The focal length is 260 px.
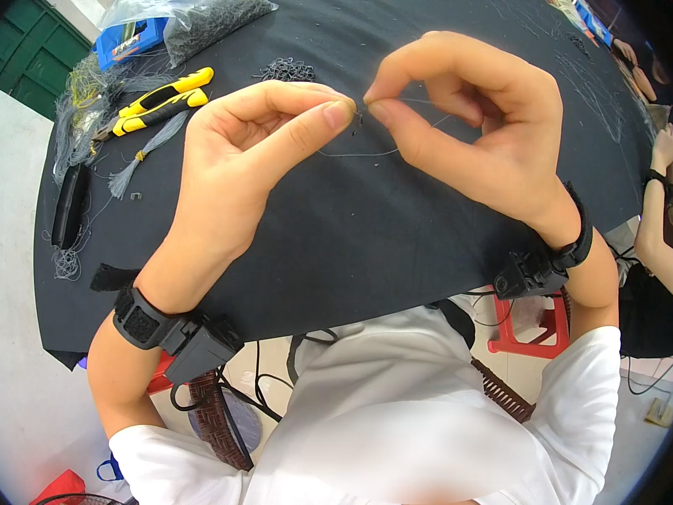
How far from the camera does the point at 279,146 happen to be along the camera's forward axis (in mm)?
96

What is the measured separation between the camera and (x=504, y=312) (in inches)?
31.00

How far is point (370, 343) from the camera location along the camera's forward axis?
0.981 feet

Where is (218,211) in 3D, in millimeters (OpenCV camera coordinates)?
(-50, -18, 102)

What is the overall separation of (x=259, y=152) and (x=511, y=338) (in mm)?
1001

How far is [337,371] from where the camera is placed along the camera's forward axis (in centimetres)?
28.6

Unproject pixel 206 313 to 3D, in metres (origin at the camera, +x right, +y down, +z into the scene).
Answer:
(-0.100, 0.048, 0.177)

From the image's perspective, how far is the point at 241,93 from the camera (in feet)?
0.335

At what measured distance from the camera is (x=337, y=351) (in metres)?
0.310

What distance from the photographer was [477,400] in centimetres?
18.7

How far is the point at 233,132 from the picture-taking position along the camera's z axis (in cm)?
11.4

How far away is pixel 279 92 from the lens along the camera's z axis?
0.102 metres

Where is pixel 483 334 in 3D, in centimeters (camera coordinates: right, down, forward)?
(62.0, 33.9, 91.0)
